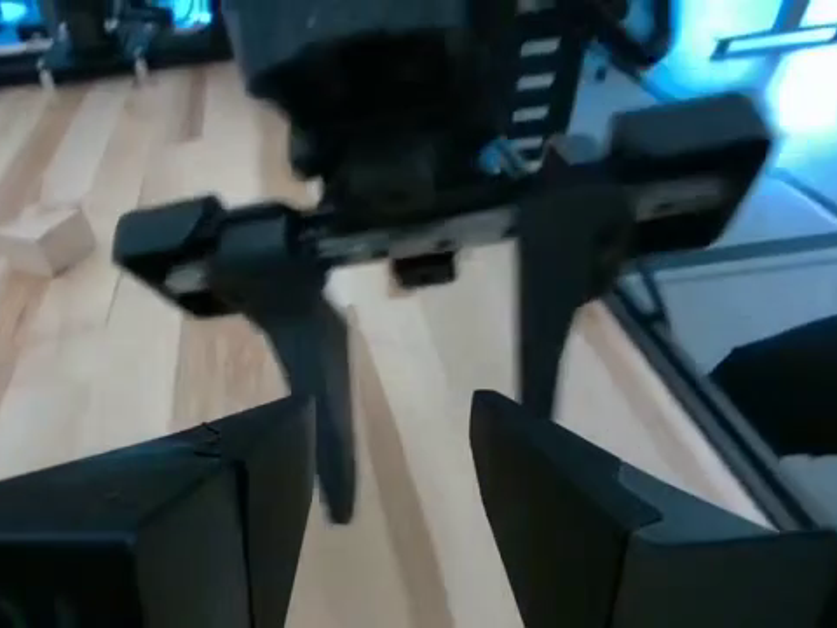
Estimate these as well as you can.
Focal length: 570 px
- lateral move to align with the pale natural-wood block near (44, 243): left 19.5 centimeters
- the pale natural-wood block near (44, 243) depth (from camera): 35.2 centimeters
